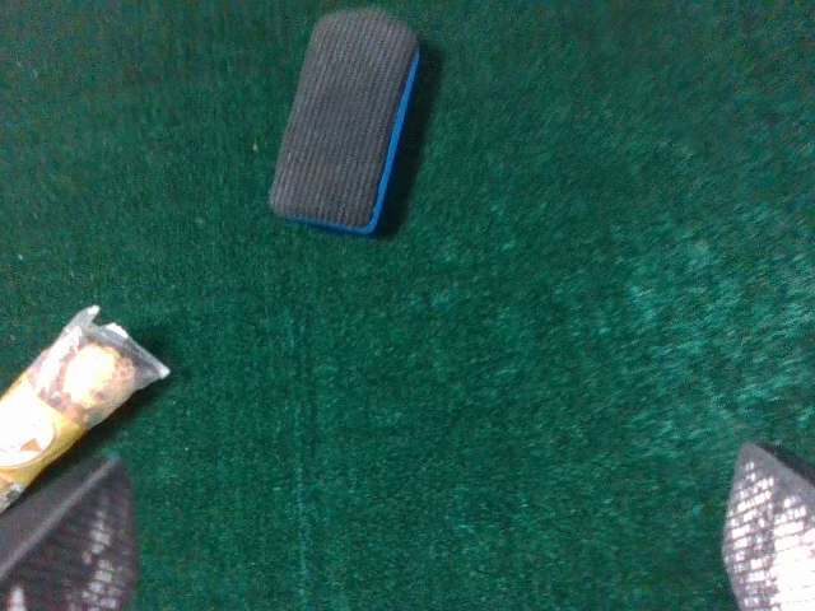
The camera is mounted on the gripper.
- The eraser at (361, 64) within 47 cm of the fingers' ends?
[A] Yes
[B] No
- [A] Yes
